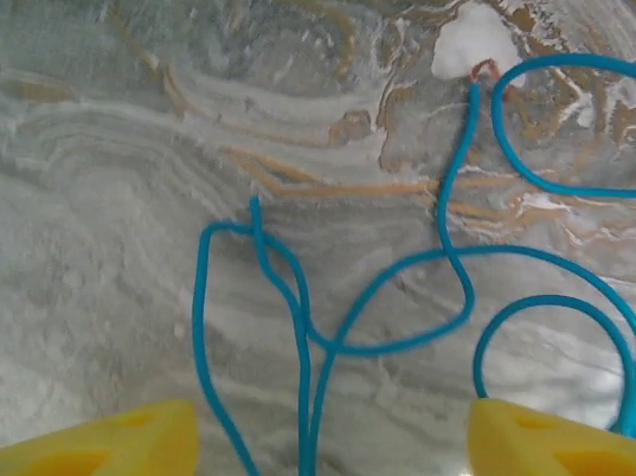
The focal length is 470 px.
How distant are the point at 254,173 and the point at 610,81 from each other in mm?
84

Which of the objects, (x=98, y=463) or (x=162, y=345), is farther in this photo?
(x=162, y=345)

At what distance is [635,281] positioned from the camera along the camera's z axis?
0.347 feet

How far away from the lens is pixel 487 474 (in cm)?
8.2

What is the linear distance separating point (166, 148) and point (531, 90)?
0.08m

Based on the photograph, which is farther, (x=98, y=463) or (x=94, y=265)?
(x=94, y=265)

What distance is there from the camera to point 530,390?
104 millimetres

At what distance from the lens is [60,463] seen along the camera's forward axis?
2.84 inches

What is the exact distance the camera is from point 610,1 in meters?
0.10

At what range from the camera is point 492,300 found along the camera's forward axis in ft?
0.34

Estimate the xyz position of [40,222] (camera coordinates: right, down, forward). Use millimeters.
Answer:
(-57, -3, 96)

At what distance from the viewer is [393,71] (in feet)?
0.33

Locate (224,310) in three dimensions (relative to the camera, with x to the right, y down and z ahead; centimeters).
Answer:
(-2.0, 1.6, 9.9)

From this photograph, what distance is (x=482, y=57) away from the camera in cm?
10.3

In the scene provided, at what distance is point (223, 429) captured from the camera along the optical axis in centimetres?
9.9

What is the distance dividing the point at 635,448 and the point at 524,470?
0.02 meters

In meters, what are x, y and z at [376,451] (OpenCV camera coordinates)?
(0.013, 0.047, 0.101)

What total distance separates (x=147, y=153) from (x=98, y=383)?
4.9cm

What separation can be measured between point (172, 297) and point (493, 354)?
0.235 ft

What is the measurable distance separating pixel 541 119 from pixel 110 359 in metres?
0.11

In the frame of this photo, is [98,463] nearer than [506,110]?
Yes
